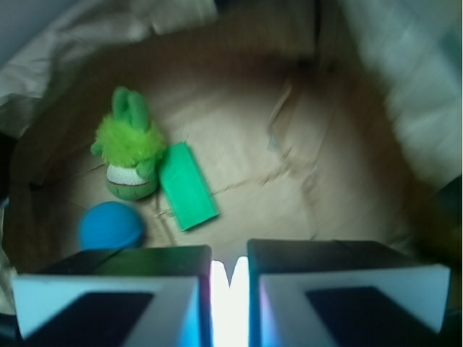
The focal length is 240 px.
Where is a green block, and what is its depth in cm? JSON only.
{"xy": [184, 184], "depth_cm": 17.1}
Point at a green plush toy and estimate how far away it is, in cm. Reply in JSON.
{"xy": [129, 144], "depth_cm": 14.6}
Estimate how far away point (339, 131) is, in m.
0.177
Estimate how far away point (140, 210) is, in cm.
17.9
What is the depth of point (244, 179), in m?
0.178
